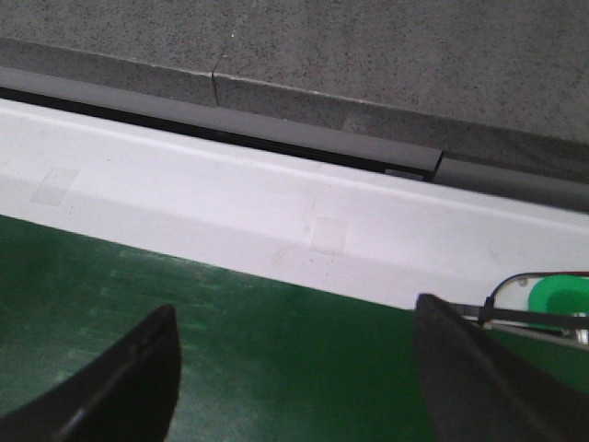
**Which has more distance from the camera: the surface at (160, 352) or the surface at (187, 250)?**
The surface at (187, 250).

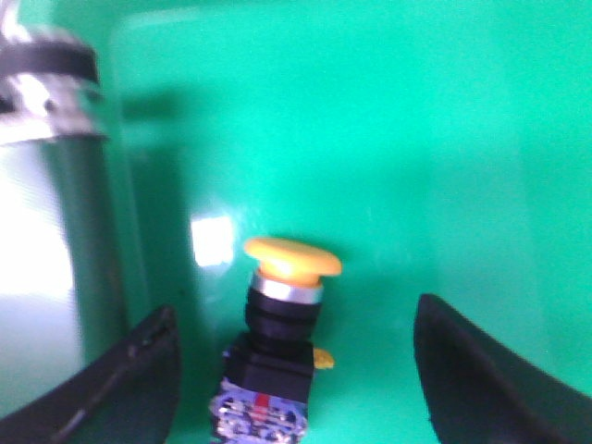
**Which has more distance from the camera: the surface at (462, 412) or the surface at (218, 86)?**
The surface at (218, 86).

